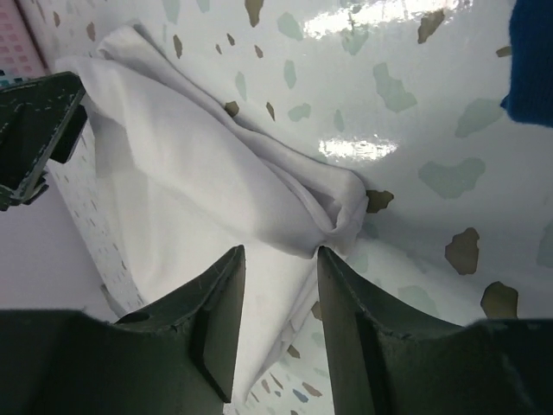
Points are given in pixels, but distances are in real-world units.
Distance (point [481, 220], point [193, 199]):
5.1 in.
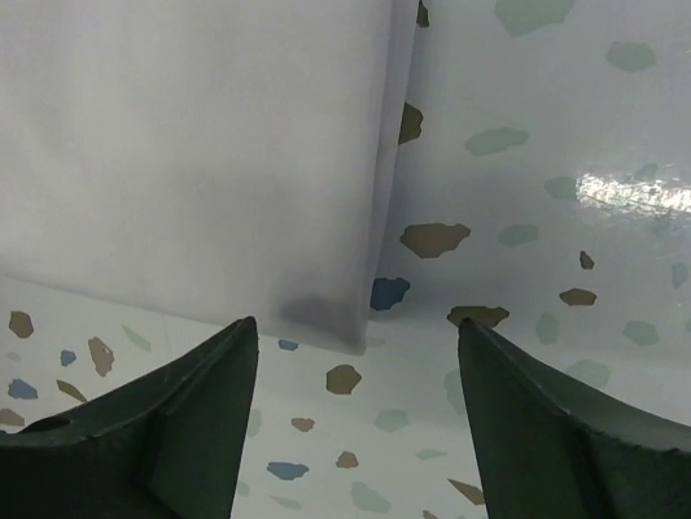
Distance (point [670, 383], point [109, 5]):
7.9 in.
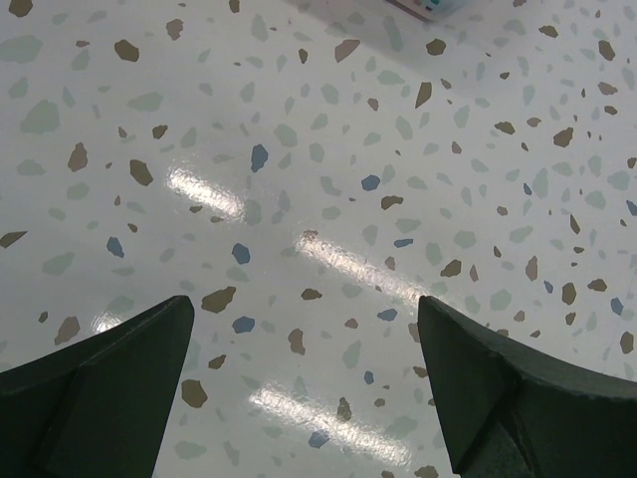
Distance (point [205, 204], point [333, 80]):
5.6 in.
